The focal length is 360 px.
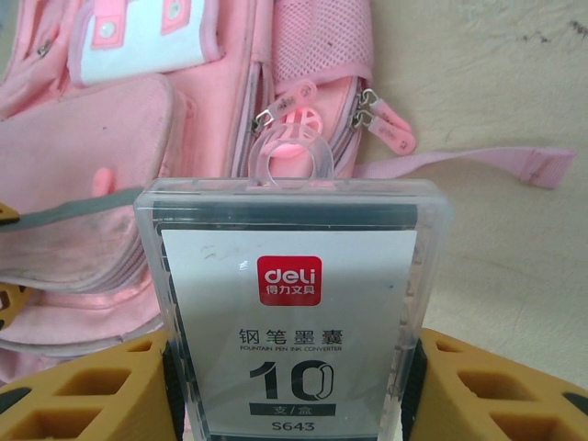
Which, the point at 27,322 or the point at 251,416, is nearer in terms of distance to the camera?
the point at 251,416

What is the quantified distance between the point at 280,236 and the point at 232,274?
0.042ft

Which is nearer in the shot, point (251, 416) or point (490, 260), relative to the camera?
point (251, 416)

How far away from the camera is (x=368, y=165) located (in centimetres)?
23.2

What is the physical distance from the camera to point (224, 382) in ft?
0.27

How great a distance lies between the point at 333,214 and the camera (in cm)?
6.6

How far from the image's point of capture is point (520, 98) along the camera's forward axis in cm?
20.5

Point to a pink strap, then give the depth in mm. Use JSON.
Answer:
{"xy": [520, 160], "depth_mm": 196}

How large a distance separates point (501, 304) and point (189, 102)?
0.21 metres

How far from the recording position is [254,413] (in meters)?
0.09

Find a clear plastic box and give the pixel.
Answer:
(289,313)

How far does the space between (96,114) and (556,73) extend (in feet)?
0.93

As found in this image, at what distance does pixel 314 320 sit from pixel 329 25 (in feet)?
0.68

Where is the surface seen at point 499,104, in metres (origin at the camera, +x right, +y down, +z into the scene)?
(0.120, -0.068, 0.209)

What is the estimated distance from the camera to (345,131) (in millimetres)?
207

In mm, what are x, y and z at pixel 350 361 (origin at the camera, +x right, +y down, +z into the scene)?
(12, 32, 81)

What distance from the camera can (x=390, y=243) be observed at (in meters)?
0.07

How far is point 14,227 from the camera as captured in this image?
0.722 ft

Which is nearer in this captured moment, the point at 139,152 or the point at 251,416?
the point at 251,416
